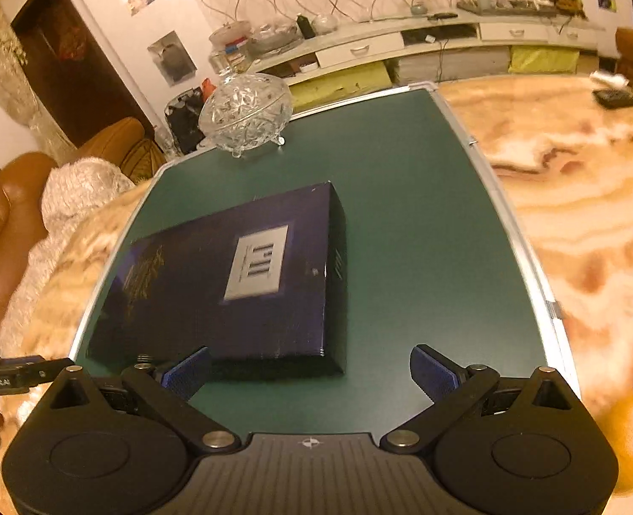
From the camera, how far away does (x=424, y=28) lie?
1.301 metres

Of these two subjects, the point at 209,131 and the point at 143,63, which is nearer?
the point at 209,131

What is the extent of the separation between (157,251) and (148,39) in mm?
2067

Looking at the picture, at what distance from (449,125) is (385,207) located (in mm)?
175

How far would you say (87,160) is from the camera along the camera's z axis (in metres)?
1.076

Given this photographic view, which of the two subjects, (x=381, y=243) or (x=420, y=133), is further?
(x=420, y=133)

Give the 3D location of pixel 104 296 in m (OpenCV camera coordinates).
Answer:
(-0.326, 0.056, 0.404)

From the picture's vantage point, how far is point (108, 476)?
36 mm

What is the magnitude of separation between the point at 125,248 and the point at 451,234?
48.5 cm

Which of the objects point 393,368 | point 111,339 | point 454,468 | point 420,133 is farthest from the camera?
point 420,133

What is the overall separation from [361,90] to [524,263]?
1684 mm

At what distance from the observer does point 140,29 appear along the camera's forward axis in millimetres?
1420

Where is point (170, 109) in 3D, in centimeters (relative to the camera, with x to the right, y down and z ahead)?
(-95.5, -98.8, 177.1)

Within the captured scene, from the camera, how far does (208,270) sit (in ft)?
0.883

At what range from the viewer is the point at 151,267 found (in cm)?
30.8

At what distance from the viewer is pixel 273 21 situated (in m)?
1.491

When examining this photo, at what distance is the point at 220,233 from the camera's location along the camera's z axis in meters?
0.298

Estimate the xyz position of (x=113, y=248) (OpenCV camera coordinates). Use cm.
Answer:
(-35.8, -1.9, 47.7)

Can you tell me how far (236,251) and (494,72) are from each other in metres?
1.914

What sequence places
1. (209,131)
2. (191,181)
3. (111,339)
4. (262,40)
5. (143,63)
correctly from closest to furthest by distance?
(111,339) < (209,131) < (191,181) < (262,40) < (143,63)

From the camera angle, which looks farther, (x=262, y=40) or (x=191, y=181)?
(x=262, y=40)

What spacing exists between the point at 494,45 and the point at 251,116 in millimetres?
1718

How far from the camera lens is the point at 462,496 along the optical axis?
3.7 centimetres
